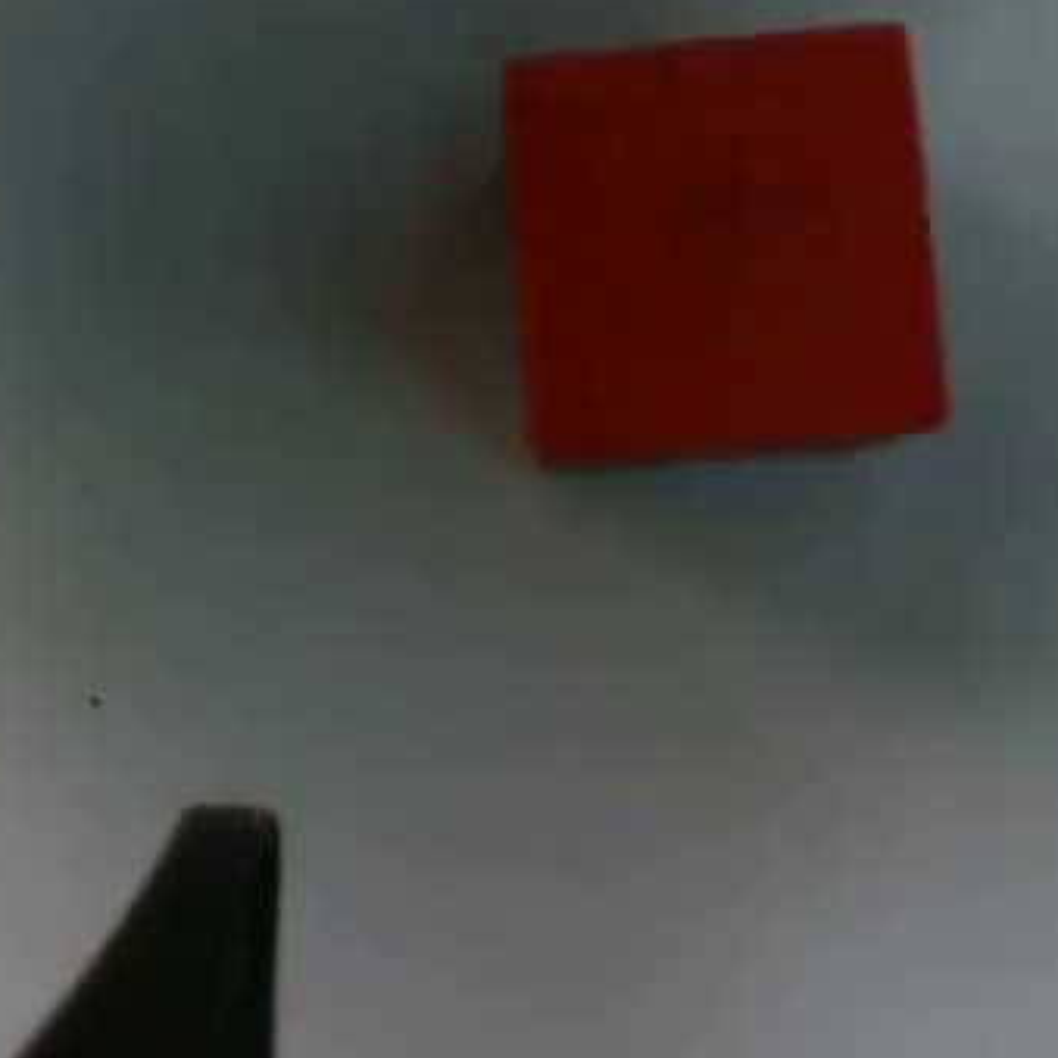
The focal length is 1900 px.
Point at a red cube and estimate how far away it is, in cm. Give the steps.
Location: (725, 288)
Edge pixels: (704, 41), (741, 454)
Size in the image = sqrt((741 - 704)^2 + (454 - 41)^2) = 415 px
Actual size: about 5.1 cm
Distance = focal length * actual size / size in the image = 1900 * 5.1 / 415 = 23.3 cm
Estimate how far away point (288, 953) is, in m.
0.28
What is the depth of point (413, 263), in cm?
28.5
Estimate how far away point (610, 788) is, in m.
0.27
